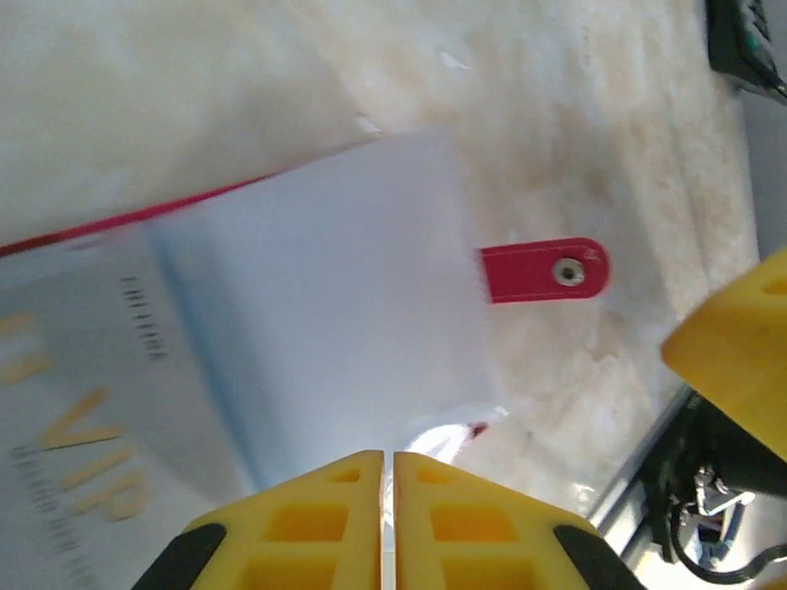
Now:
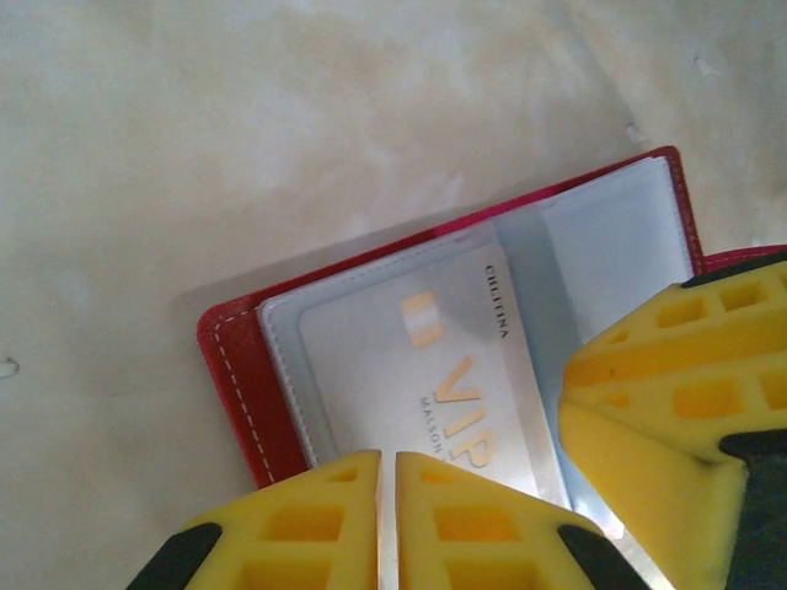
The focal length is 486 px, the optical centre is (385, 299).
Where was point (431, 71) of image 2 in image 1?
[65, 43]
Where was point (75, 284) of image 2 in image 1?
out of view
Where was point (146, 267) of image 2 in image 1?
out of view
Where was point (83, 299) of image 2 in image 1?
out of view
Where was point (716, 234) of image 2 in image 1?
[467, 225]
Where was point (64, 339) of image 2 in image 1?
out of view
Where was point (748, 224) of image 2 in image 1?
[502, 215]
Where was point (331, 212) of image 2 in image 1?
out of view
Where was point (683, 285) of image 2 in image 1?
moved
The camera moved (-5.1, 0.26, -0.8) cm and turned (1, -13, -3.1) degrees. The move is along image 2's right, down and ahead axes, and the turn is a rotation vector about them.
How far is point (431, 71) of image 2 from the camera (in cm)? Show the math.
In image 1: (65, 43)
Lens distortion: small
Corrected for the turn = (65, 43) rotated by (-1, 13, 3.1) degrees = (218, 68)
Parallax in x = 218 − 431 = -213 px
Pixels from centre = 218 − 385 = -167 px
Depth = (focal length × move right − pixels from centre × move ahead) / parallax = (486 × (-5.1) − (-167) × (-0.8)) / (-213) = (-2478.6 − 133.6) / (-213) = -2612.2 / (-213) = 12.3 cm
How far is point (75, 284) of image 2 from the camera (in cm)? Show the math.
In image 1: out of view, so can't triangulate
Depth ≈ 8.5 cm
